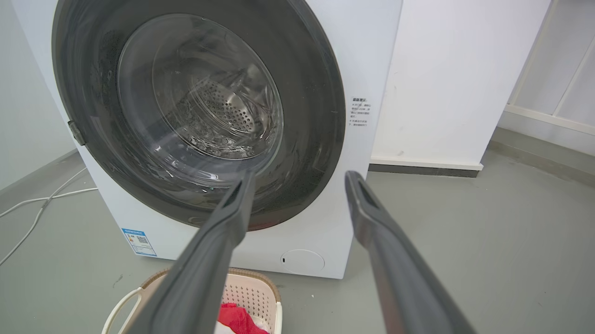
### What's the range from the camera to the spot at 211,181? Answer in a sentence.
The spot at 211,181 appears at a camera distance of 19.1 inches.

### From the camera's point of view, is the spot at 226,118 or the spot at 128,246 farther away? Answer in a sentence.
Given the spot at 128,246 and the spot at 226,118, the farther one from the lens is the spot at 128,246.

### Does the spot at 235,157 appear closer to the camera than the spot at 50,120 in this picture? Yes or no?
yes

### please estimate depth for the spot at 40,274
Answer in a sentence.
The spot at 40,274 lies at roughly 26.0 inches from the camera.

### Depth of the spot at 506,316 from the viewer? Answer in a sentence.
The range from the camera to the spot at 506,316 is 21.5 inches.

